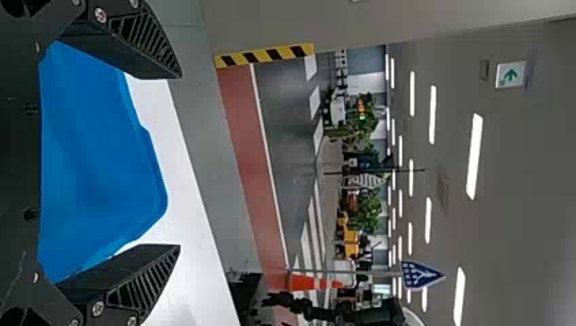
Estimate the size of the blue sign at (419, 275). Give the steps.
True span ≈ 48.1 cm
Edge pixels: (402, 275), (444, 275)
Apparent span = 444 - 402 = 42 px
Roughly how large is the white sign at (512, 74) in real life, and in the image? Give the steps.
True span ≈ 23.8 cm
Edge pixels: (496, 74), (523, 74)
Apparent span = 523 - 496 = 27 px
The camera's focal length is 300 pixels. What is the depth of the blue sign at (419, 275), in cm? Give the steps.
Distance = focal length × true span / apparent span = 300 × 48.1 / 42 = 343.6 cm
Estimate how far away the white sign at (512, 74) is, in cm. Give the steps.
Distance = focal length × true span / apparent span = 300 × 23.8 / 27 = 264.4 cm
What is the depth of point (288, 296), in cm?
202.3
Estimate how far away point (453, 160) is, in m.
5.267
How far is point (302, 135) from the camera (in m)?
5.875
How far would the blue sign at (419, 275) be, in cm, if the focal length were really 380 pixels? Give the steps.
Distance = focal length × true span / apparent span = 380 × 48.1 / 42 = 435.2 cm
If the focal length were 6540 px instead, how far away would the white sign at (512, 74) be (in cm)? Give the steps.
Distance = focal length × true span / apparent span = 6540 × 23.8 / 27 = 5764.9 cm
